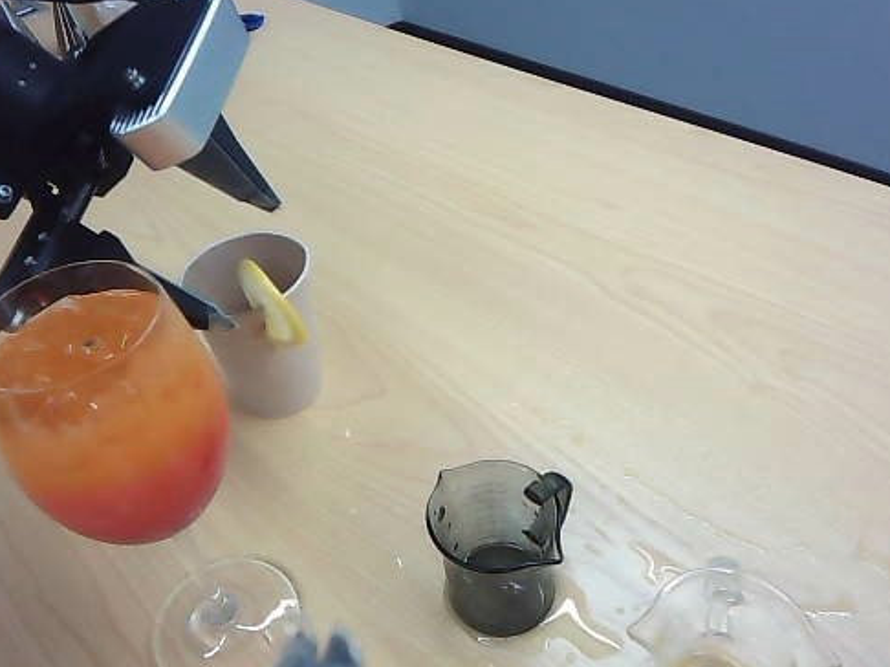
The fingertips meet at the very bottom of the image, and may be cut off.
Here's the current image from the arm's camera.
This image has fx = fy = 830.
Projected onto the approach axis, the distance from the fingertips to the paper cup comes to 0.329 m.
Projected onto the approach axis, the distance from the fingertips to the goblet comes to 0.148 m.
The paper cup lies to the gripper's left.
